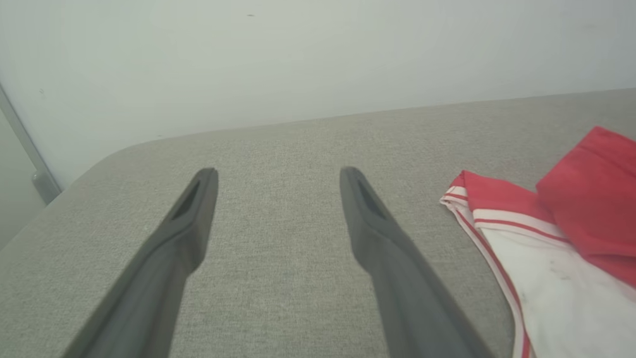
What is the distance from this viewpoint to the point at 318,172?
1.172 feet

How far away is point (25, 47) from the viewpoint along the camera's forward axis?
1.909ft

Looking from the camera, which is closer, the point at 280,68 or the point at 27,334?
the point at 27,334

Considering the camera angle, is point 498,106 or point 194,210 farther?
point 498,106

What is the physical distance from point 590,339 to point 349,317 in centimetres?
14.1

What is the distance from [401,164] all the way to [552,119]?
22.7 cm

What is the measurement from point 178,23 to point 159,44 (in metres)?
0.064

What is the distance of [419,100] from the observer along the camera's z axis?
2.209 ft

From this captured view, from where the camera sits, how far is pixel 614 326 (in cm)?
19.5

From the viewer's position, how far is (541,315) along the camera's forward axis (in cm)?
20.4

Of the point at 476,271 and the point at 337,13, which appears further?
the point at 337,13

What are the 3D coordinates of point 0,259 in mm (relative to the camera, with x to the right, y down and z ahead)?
(-355, 92, 308)

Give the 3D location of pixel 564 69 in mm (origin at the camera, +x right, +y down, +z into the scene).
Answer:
(511, -226, 644)

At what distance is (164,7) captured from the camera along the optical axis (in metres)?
0.554

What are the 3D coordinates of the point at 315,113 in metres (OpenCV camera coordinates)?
(-0.006, -0.148, 0.683)

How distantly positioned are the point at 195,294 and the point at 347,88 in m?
0.529

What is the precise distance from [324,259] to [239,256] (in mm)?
72

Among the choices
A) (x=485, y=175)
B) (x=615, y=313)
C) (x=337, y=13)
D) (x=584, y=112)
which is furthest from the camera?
(x=337, y=13)

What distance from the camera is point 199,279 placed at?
9.83 inches

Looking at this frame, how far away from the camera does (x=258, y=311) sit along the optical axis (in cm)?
22.6

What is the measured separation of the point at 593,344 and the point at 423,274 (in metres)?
0.197

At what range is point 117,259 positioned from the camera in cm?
27.6

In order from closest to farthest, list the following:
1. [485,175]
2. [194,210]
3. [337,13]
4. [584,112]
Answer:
[194,210]
[485,175]
[584,112]
[337,13]
